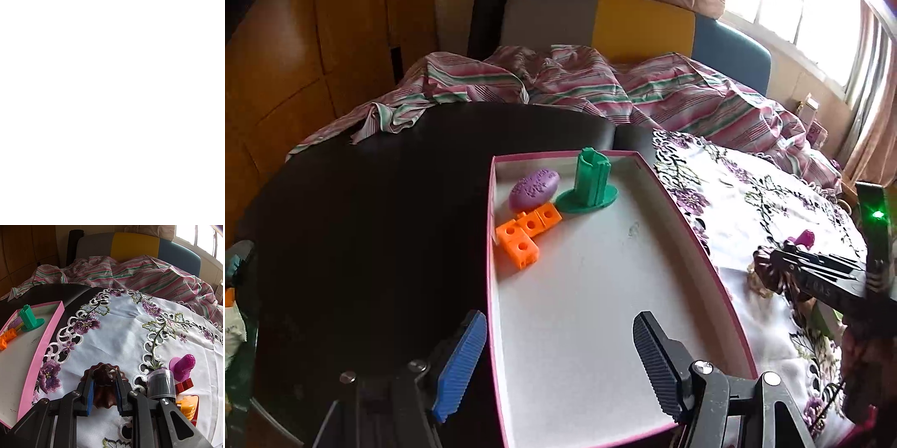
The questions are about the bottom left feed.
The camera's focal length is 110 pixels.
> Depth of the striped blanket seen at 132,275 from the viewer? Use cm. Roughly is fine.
It's roughly 52 centimetres from the lens.
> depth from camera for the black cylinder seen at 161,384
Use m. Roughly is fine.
Approximately 0.12 metres.
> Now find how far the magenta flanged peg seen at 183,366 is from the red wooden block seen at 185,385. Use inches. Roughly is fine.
Best guess: 2 inches.
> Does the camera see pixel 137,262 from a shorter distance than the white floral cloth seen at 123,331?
No
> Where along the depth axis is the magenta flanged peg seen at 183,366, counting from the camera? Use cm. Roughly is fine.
The camera is 15 centimetres from the magenta flanged peg seen at 183,366.
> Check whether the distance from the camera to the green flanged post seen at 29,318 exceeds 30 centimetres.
No
